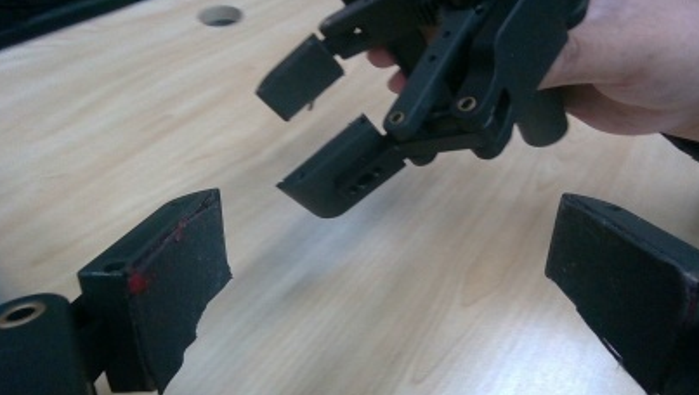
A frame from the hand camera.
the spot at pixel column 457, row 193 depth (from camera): 30 cm
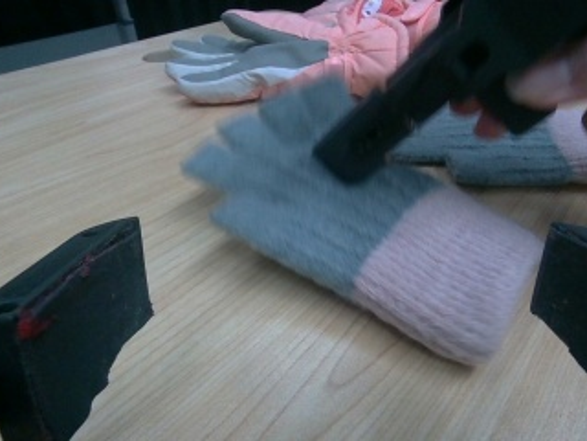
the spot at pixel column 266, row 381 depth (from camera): 14 cm
